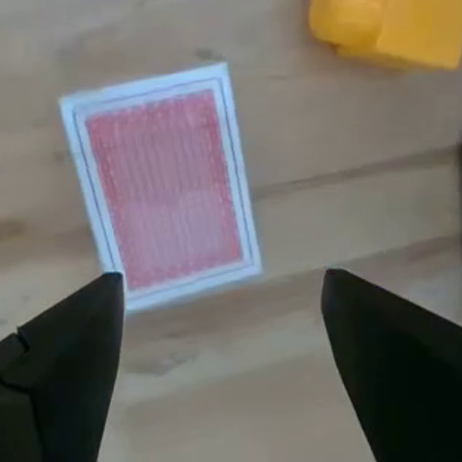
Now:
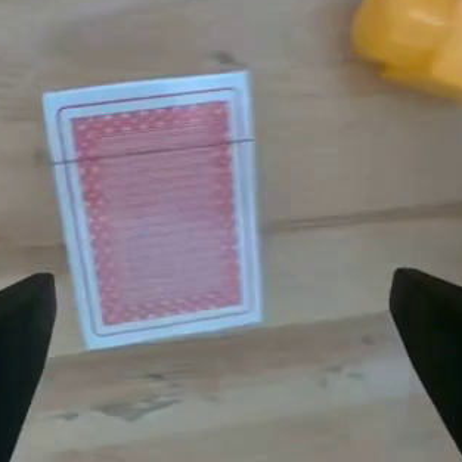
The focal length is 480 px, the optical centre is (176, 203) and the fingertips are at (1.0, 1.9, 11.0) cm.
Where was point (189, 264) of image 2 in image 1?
[195, 232]
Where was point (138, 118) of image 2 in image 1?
[140, 112]
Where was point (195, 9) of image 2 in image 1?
[177, 15]
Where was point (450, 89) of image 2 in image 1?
[395, 60]
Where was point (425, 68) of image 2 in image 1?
[370, 45]
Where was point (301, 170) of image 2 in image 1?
[281, 141]
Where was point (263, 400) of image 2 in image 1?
[270, 344]
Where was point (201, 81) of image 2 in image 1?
[188, 75]
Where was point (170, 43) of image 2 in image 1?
[159, 45]
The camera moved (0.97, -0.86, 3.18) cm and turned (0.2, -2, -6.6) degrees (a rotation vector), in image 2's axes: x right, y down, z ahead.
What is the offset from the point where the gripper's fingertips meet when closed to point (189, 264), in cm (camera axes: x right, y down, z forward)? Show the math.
Same point in image 1: (195, 232)
Lens distortion: small
With the camera's turn undone = (195, 232) rotated by (-0.2, 2, 6.6) degrees = (208, 237)
Disparity in y = 237 − 264 = -27 px
Pixels from centre = 237 − 203 = 34 px
Depth = (focal length × move down − pixels from centre × move ahead) ÷ disparity = (480 × (-0.86) − 34 × 3.18) ÷ (-27) = (-412.8 − 108.12) ÷ (-27) = -520.92 ÷ (-27) = 19.3 cm
Right of the camera = (x − centre x) × depth ÷ focal length = (189 − 176) × 19.3 ÷ 480 = 0.5 cm
Down from the camera = (y − centre y) × depth ÷ focal length = (264 − 203) × 19.3 ÷ 480 = 2.5 cm
Offset = (right, down, depth) − fingertips = (0.5, 2.5, 19.3) − (1.0, 1.9, 11.0) = (-0.5, 0.6, 8.3) cm
Between the fingers? no
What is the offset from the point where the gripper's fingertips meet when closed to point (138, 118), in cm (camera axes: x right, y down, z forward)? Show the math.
Same point in image 1: (140, 112)
Lens distortion: small
With the camera's turn undone = (140, 112) rotated by (-0.2, 2, 6.6) degrees = (167, 111)
Disparity in x = 167 − 138 = 29 px
Pixels from centre = 167 − 176 = -9 px
Depth = (focal length × move right − pixels from centre × move ahead) ÷ disparity = (480 × 0.97 − (-9) × 3.18) ÷ 29 = (465.6 − (-28.62)) ÷ 29 = 494.22 ÷ 29 = 17.0 cm
Right of the camera = (x − centre x) × depth ÷ focal length = (138 − 176) × 17.0 ÷ 480 = -1.3 cm
Down from the camera = (y − centre y) × depth ÷ focal length = (118 − 203) × 17.0 ÷ 480 = -3.0 cm
Offset = (right, down, depth) − fingertips = (-1.3, -3.0, 17.0) − (1.0, 1.9, 11.0) = (-2.3, -4.9, 6.0) cm
Between the fingers? no
